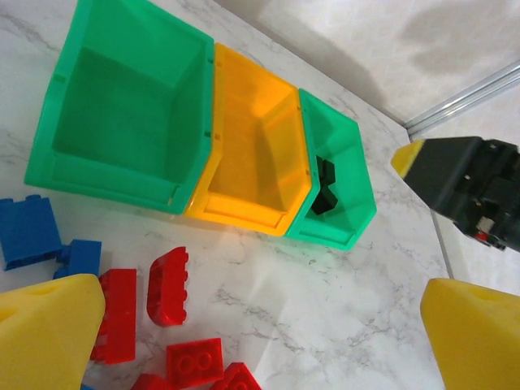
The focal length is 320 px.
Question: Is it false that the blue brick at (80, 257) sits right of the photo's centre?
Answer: yes

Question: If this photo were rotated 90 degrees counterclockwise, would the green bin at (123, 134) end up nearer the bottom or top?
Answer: bottom

